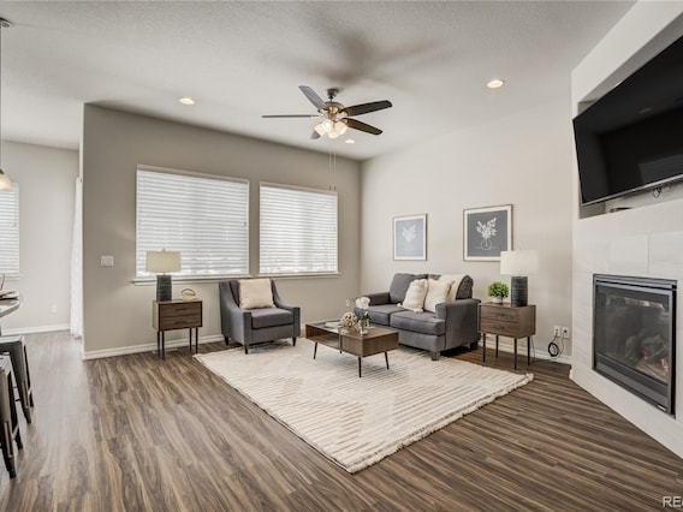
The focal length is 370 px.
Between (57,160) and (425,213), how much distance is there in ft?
20.4

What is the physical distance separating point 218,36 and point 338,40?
1.00m

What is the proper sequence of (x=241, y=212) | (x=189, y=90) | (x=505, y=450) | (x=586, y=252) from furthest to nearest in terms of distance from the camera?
(x=241, y=212), (x=189, y=90), (x=586, y=252), (x=505, y=450)

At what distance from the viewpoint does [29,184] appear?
621 centimetres

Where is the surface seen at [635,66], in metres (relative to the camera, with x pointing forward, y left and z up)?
(2.85, -2.32, 1.49)

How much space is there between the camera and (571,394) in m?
3.27

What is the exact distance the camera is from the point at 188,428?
2.77m

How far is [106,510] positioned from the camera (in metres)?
1.88

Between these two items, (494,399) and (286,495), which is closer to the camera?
(286,495)

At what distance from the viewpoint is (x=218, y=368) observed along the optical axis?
4199 mm

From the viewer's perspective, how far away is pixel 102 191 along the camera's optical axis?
15.7 feet

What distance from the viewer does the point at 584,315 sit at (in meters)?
3.36

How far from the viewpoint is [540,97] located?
4.26m

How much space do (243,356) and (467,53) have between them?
4.09m

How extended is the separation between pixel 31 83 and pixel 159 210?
1829 millimetres

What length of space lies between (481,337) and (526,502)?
3.36 meters

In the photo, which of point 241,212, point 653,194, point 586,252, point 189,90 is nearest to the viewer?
point 653,194

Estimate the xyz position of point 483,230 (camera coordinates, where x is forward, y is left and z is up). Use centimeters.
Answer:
(511, -199, 36)

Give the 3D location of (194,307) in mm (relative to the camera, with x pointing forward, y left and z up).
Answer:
(4825, 1869, -652)

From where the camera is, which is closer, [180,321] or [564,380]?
[564,380]

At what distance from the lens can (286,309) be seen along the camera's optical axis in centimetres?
522

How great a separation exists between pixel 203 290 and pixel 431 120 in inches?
158

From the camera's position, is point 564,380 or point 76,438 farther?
point 564,380
